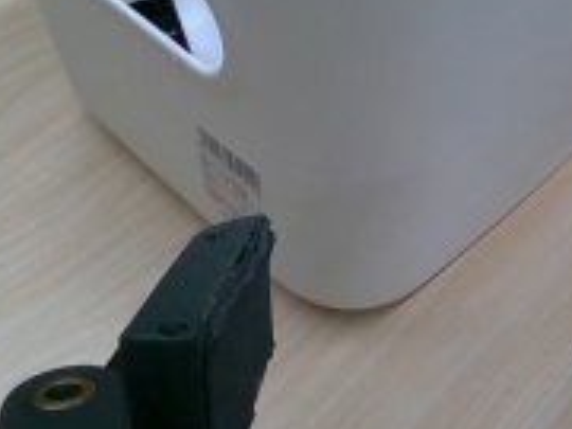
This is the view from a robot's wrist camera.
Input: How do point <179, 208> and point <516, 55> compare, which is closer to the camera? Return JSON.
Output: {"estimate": "point <516, 55>"}
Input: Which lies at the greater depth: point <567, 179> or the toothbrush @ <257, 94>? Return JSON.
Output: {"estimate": null}
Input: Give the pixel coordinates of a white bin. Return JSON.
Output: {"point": [421, 49]}
